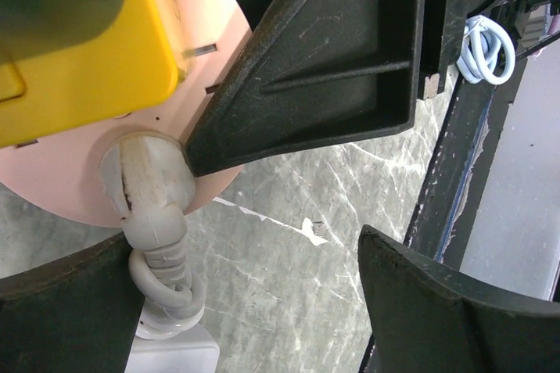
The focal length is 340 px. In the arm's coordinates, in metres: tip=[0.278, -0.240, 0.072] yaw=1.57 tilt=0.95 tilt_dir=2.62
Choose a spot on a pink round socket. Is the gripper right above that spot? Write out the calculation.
Pink round socket: pixel (46, 168)
Where the gripper would land: (200, 209)
Error right in the image: about -0.077 m
Error up in the image: about 0.028 m
Image right, in the arm's axes = (cos(yaw), sin(yaw)) = (cos(1.57), sin(1.57)) = (0.001, 1.000)
Image up, in the arm's axes = (-sin(yaw), cos(yaw)) = (-1.000, 0.001)
Move = error right * image right + error up * image up = -0.077 * (0.001, 1.000) + 0.028 * (-1.000, 0.001) = (-0.028, -0.077) m
Target = tip + move = (0.278, -0.240) + (-0.028, -0.077) = (0.250, -0.317) m
Distance to move = sqrt((-0.028)^2 + (-0.077)^2) = 0.082 m
Lined up (within 0.02 m)? 0.082 >= 0.02, so no
